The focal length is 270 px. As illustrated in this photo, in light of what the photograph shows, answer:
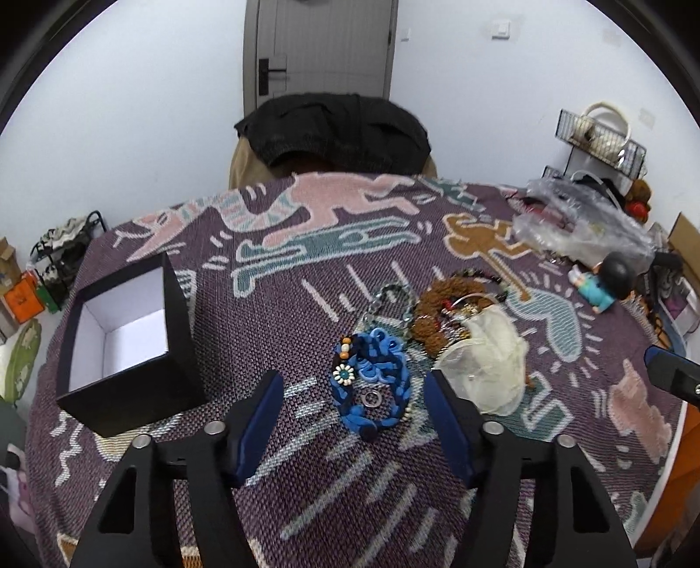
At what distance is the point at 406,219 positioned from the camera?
1.180 feet

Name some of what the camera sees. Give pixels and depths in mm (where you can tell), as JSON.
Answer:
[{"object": "brown beaded strand", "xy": [442, 306]}, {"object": "open black box", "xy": [127, 344], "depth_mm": 179}, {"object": "blue chain-link bracelet", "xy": [372, 385]}]

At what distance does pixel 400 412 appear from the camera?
0.513 feet

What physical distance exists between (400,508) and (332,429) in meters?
0.067

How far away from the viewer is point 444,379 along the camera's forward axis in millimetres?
100

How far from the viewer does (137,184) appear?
109.1 centimetres

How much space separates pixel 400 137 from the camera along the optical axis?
0.561 metres

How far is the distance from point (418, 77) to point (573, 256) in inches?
54.87

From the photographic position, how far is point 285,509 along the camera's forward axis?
118 mm

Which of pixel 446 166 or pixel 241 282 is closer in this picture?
pixel 241 282

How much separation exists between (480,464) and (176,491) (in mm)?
171

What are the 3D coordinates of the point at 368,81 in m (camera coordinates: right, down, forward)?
(0.101, -1.368, 1.238)

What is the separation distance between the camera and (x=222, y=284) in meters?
0.245

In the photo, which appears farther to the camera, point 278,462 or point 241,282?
point 241,282

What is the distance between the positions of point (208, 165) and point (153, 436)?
1.603 m

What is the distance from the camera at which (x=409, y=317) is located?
22.4 cm

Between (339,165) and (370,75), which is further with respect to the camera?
(370,75)

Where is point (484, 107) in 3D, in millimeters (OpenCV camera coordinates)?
(549, -817, 793)
